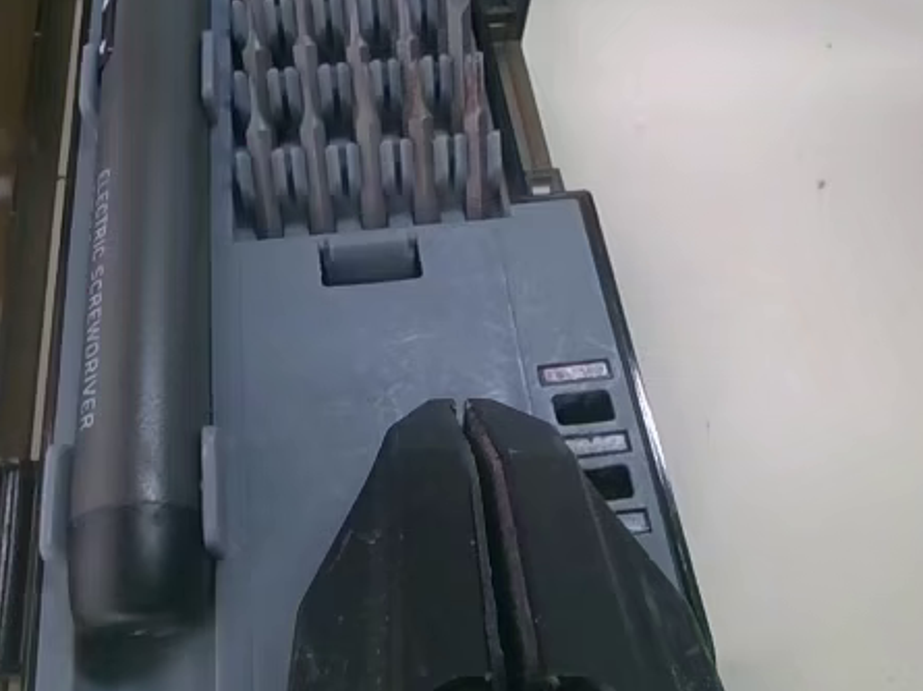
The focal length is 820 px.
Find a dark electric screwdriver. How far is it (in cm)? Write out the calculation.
Location: (144, 279)
Endpoints: (97, 253), (207, 254)
Size in the image = √((207 − 97)² + (254 − 253)²) = 110 px
Actual size ≈ 1.4 cm
Depth = focal length × actual size ÷ size in the image = 820 × 1.4 ÷ 110 = 10.4 cm
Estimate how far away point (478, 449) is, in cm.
8.6
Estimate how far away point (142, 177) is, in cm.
10.6
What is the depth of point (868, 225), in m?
0.13
